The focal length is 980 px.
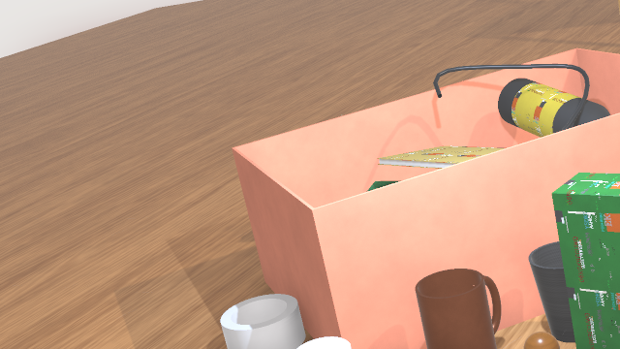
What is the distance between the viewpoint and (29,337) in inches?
59.76

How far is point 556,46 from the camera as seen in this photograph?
2761 mm

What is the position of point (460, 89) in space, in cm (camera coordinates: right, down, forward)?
(24.0, -13.5, 155.5)

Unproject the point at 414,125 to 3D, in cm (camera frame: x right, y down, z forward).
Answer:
(16.5, -7.7, 154.3)

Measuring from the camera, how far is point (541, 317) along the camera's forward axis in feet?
3.96

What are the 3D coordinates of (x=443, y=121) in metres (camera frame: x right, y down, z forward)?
(0.213, -0.084, 1.557)

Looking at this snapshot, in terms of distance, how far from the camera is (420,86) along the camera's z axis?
2.64 m

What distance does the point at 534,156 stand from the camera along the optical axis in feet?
3.82

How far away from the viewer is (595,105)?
1.37 m

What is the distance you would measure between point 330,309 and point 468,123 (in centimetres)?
54.0

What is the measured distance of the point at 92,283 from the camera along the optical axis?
5.561 feet

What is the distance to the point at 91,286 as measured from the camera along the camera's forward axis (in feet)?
5.52

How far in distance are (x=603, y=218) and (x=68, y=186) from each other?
169.0 cm

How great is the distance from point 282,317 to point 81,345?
0.36m

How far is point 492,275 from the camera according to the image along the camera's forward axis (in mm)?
1180
